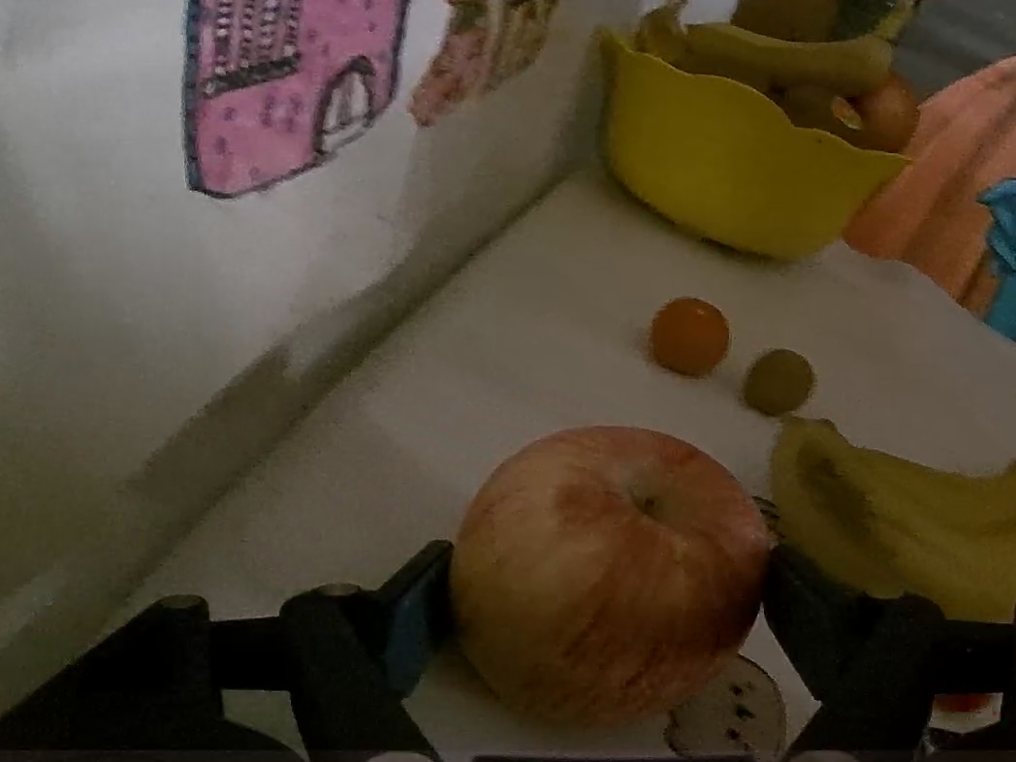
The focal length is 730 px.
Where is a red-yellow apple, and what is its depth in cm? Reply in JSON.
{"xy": [611, 572], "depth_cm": 11.7}
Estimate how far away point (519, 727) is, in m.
0.142
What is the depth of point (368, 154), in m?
0.170
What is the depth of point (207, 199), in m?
0.118
